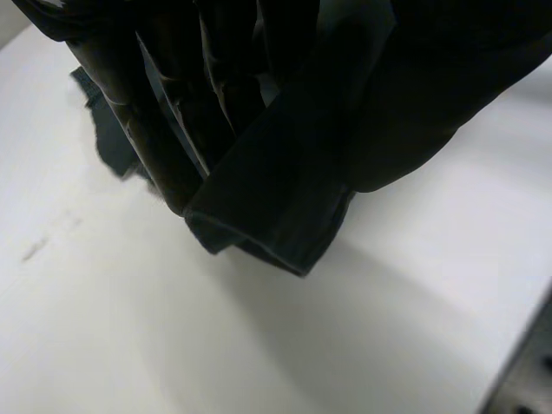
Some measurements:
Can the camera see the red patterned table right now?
no

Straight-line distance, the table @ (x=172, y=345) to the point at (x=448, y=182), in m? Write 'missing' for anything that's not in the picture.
I get 0.201 metres.

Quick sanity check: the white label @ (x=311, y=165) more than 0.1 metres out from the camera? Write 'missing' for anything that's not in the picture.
missing

